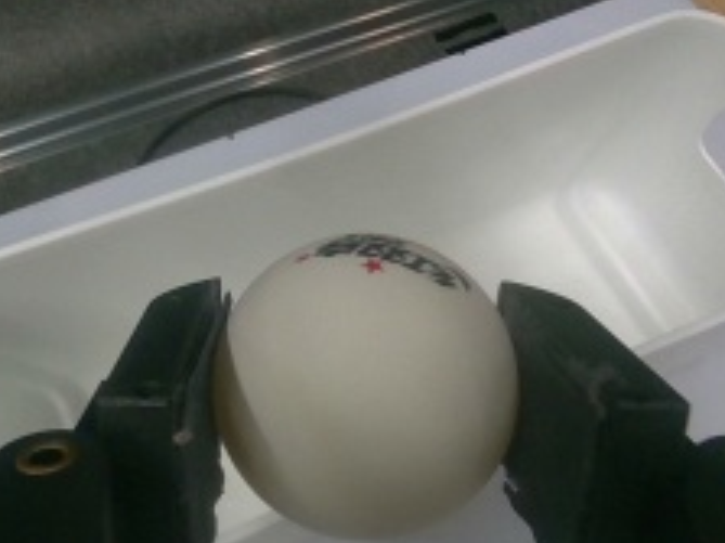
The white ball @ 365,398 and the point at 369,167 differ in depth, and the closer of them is the white ball @ 365,398.
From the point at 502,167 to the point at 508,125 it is 3.1 cm.
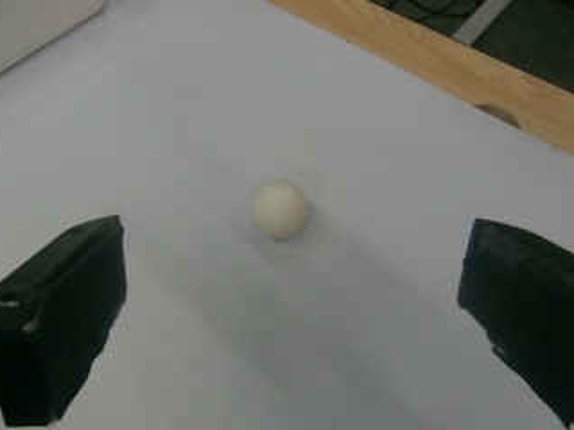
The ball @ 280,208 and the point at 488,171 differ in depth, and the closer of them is the ball @ 280,208.
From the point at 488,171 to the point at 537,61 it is 134.9 cm.
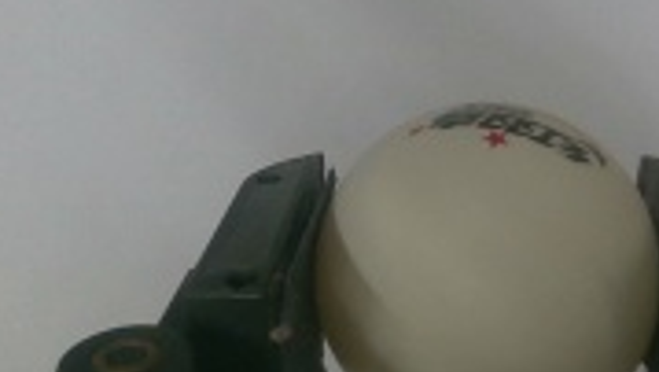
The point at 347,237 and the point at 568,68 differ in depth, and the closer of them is the point at 347,237.
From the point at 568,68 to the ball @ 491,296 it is 16.8 cm.
